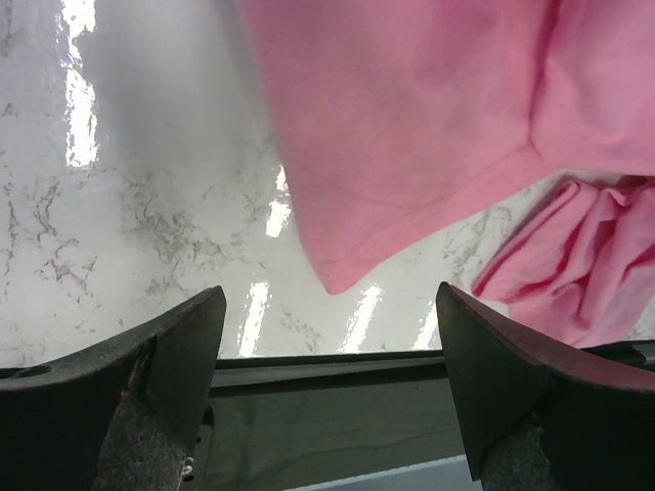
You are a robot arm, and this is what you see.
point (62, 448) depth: 6 centimetres.
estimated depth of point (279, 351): 23 centimetres.
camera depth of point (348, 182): 18 centimetres.
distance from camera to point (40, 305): 17 centimetres.
